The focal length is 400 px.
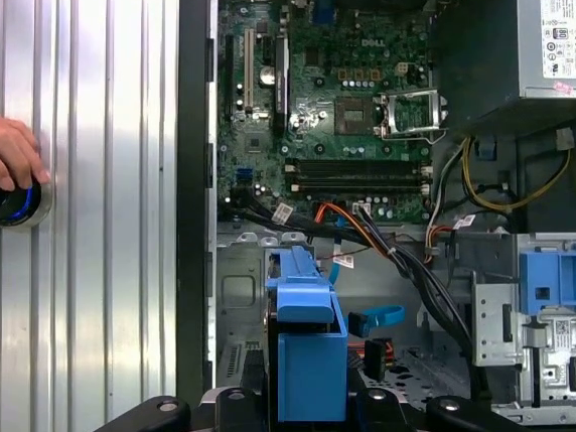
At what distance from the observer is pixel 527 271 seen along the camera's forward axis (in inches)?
11.63

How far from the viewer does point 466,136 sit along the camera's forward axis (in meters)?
0.438

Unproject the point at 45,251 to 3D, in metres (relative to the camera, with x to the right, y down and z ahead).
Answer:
(-0.269, 0.039, 0.431)

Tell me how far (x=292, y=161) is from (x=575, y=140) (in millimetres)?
265

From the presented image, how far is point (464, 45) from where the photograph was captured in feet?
1.287

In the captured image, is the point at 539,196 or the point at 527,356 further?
the point at 539,196

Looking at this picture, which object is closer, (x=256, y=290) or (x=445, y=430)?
(x=445, y=430)

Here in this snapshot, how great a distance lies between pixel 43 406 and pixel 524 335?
18.72 inches

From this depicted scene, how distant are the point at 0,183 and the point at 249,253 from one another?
0.843 ft

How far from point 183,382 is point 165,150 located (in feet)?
0.879

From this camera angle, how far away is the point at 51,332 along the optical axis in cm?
42.9

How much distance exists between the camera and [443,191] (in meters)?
0.448

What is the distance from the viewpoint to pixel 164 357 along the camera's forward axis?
439mm

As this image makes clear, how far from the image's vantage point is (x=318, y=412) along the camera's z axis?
116 millimetres

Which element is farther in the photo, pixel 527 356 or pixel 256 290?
pixel 256 290

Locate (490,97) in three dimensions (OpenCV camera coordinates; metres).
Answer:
(0.175, -0.103, 0.349)

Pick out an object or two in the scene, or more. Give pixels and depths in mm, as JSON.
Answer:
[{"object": "round knob", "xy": [4, 198], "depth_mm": 381}, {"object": "blue bracket", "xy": [306, 351], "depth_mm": 115}]

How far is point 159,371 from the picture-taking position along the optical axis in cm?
43.7
